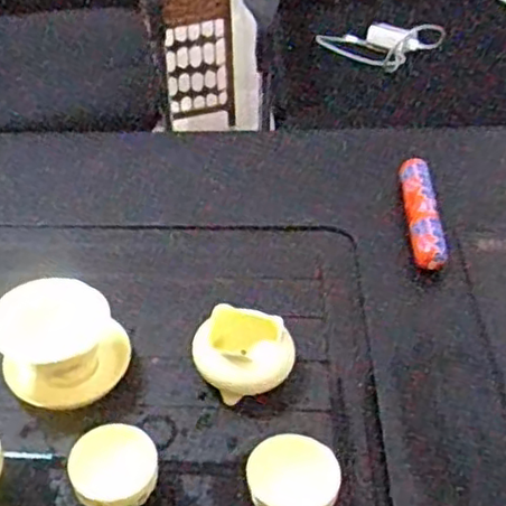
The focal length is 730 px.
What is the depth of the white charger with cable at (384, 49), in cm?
118.9
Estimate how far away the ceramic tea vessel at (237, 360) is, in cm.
57.9
